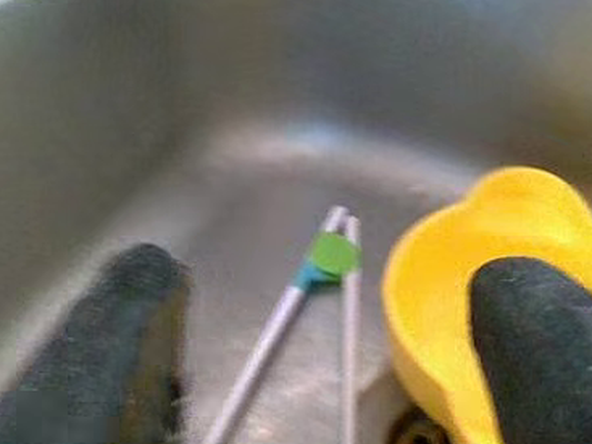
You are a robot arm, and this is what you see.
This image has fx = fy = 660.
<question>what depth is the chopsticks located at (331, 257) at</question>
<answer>That's 32.2 cm.</answer>
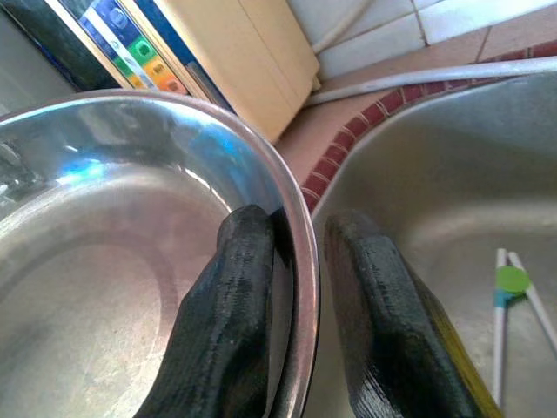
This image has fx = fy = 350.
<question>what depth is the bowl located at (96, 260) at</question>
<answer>That's 14.5 cm.</answer>
